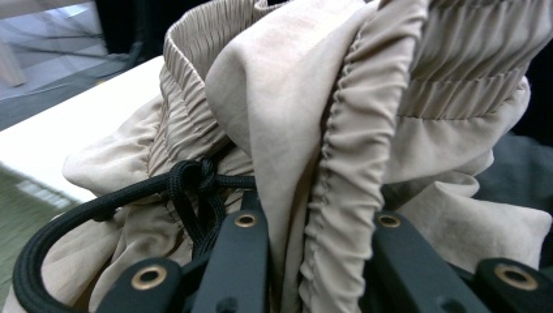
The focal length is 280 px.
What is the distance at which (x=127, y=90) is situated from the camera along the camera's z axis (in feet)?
2.117

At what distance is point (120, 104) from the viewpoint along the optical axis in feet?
1.992

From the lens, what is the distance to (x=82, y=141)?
51.8cm

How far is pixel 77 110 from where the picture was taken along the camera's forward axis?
572 millimetres

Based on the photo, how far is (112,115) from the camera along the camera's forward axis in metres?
0.582
